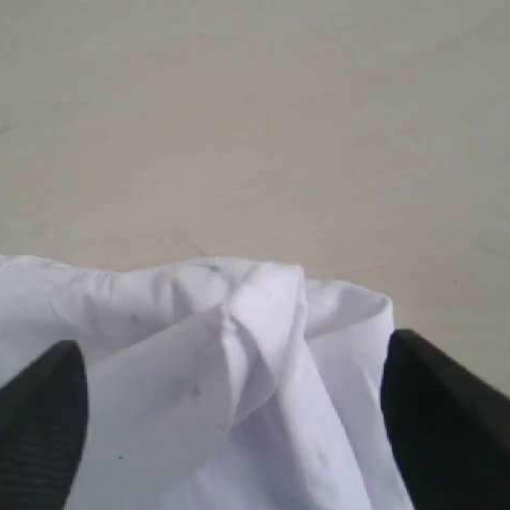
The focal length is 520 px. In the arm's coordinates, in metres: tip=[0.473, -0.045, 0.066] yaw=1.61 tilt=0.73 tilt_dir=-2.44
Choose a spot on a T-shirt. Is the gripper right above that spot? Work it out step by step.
T-shirt: at (242, 320)
Where the gripper would land: (307, 370)
Gap right in the picture ≈ -0.017 m
Gap up in the picture ≈ 0.015 m
Picture right, in the arm's axes = (cos(yaw), sin(yaw)) = (cos(1.61), sin(1.61)) = (-0.039, 0.999)
Picture up, in the arm's axes = (-sin(yaw), cos(yaw)) = (-0.999, -0.039)
Move = gap right × picture right + gap up × picture up = -0.017 × (-0.039, 0.999) + 0.015 × (-0.999, -0.039) = (-0.014, -0.018) m
Target = tip + move = (0.473, -0.045) + (-0.014, -0.018) = (0.459, -0.063) m
Distance to move = √((-0.014)² + (-0.018)²) = 0.023 m
Lined up (within 0.02 m)? 0.023 ≥ 0.02, so no
